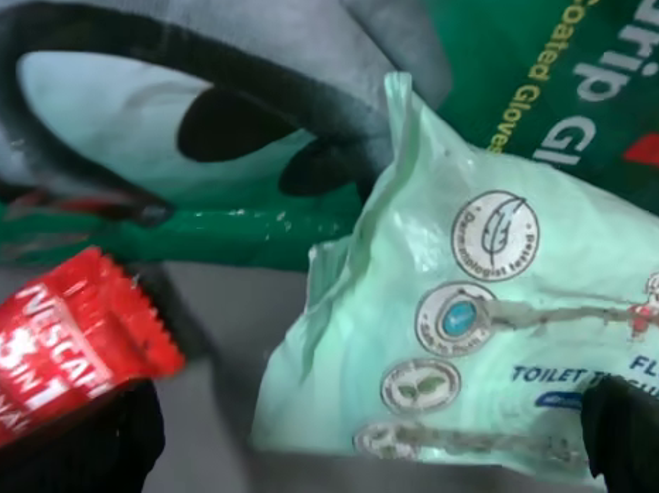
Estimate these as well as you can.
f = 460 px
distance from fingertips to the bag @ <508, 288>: 0.04 m.
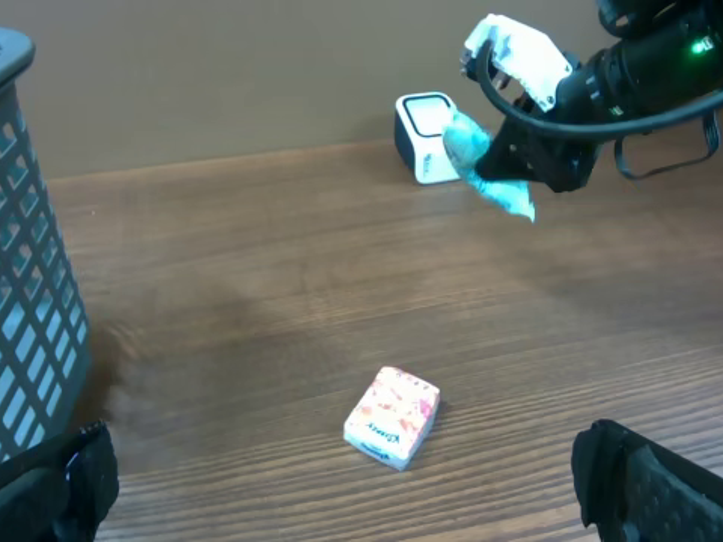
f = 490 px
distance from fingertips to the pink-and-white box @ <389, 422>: 0.31 m.
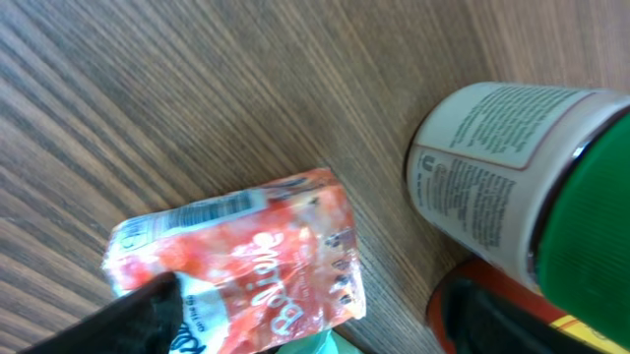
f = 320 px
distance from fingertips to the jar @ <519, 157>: 0.07 m.
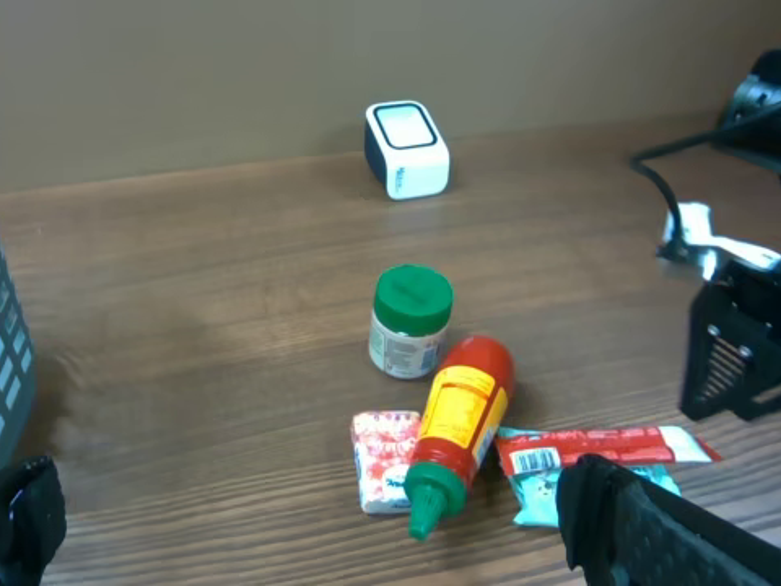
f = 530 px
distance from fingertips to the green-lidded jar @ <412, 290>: 0.36 m.
